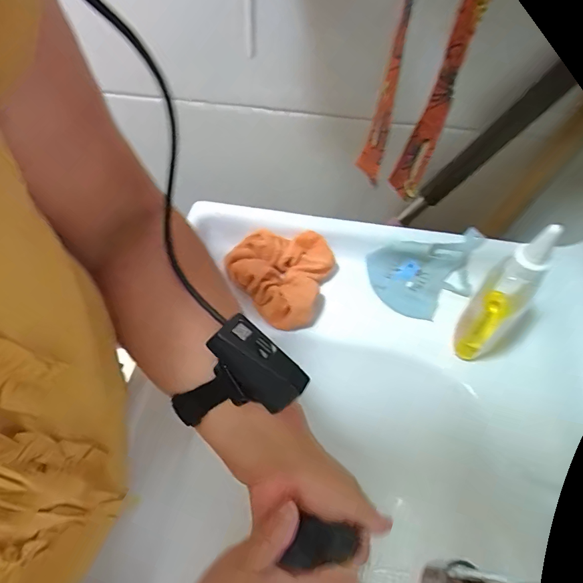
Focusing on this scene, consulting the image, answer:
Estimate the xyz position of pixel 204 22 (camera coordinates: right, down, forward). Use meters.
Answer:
(-0.093, -0.286, 0.432)

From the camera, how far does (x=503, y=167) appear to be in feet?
1.692

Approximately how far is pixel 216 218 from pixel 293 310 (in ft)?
0.511

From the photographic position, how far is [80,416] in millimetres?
239

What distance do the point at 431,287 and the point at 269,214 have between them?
0.211 meters

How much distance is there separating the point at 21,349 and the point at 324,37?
0.709 metres

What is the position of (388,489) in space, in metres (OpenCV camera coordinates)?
(0.118, 0.240, 0.495)

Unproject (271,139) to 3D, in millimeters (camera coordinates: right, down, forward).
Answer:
(-28, -219, 585)

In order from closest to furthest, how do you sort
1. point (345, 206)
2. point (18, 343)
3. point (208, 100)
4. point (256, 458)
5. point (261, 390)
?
point (18, 343) → point (261, 390) → point (256, 458) → point (208, 100) → point (345, 206)

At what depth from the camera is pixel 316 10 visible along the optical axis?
0.630m

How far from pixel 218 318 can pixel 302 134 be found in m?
0.354

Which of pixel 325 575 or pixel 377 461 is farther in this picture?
pixel 377 461

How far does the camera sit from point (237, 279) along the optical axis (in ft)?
1.465

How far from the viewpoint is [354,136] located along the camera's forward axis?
496mm

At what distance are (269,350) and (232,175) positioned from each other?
46.3cm

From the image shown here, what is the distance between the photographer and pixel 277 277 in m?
0.466

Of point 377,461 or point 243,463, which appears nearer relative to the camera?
point 243,463

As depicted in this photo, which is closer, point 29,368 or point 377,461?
point 29,368

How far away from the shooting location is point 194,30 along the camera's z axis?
17.93 inches

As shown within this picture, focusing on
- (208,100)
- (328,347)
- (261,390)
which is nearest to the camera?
(261,390)

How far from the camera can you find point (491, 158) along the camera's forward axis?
19.63 inches

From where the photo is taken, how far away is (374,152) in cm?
44.7

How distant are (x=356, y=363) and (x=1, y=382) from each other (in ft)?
1.158
